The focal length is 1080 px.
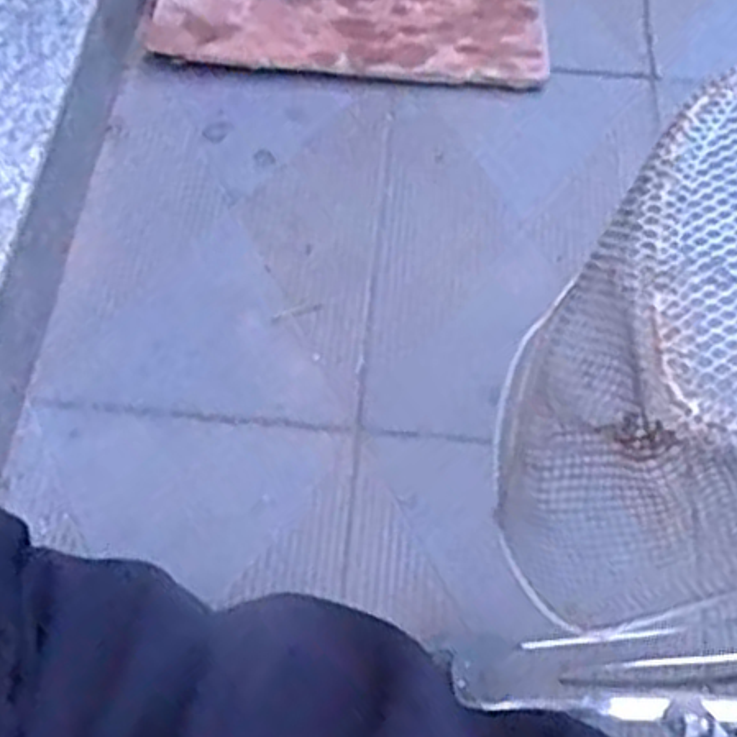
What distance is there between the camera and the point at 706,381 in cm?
36.7

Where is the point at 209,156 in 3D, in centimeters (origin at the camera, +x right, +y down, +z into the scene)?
(-17.0, -22.6, 114.6)

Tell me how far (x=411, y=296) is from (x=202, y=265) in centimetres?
20.9

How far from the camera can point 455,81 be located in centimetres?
119.5

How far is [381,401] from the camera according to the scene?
0.998 meters

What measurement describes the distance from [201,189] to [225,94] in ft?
0.431

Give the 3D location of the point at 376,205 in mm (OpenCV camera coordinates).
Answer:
(8, -168, 1112)

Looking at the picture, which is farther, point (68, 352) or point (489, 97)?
point (489, 97)

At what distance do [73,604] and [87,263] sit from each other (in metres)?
0.862

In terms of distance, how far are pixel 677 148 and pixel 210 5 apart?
36.75 inches

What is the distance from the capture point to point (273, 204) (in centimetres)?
112.0

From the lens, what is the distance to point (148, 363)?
1.007 meters

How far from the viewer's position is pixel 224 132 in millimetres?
1161

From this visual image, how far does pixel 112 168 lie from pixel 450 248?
0.369 m

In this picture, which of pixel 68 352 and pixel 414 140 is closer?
pixel 68 352

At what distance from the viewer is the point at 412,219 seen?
1.103 m

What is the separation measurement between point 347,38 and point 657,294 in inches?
35.54

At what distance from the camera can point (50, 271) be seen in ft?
3.419

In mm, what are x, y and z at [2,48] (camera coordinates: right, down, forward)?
(-346, -303, 1016)

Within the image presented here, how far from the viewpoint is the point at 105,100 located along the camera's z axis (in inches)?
45.96

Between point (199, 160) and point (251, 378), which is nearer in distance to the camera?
point (251, 378)
